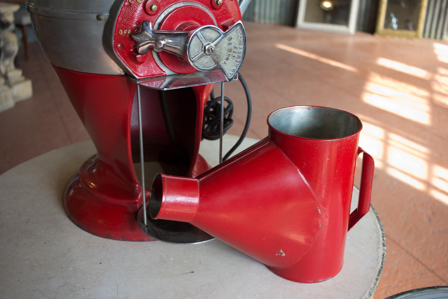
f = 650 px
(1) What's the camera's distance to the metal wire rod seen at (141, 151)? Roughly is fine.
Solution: ~883 mm.
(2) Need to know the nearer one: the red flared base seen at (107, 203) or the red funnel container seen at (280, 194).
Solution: The red funnel container.
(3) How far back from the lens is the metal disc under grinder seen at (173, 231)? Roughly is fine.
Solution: ~926 mm.
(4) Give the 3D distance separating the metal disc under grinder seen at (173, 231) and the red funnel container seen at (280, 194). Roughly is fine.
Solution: ~190 mm.
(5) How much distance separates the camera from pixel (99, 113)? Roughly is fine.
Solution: ~930 mm.
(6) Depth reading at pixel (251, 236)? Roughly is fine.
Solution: ~834 mm.
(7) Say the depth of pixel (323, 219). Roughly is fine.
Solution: ~834 mm.
